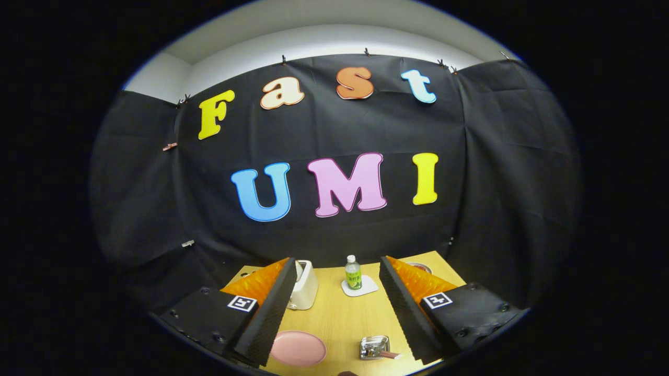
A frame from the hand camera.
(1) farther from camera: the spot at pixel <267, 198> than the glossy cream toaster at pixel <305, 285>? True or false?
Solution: true
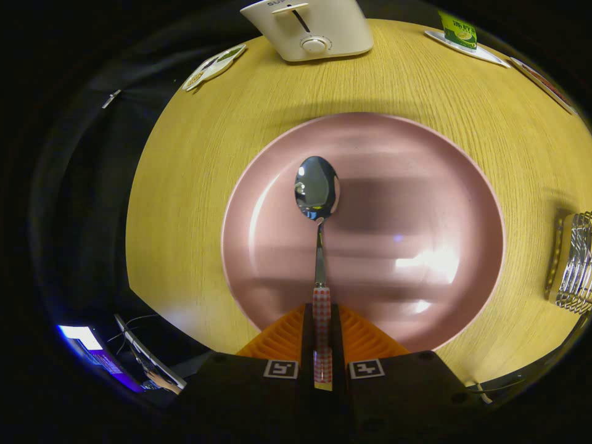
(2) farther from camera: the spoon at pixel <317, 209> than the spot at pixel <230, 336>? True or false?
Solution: false
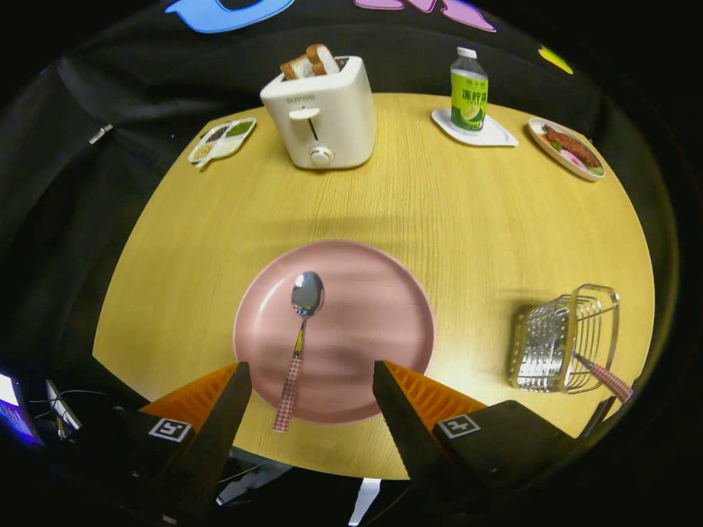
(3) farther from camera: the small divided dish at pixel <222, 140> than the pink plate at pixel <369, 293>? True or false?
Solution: true
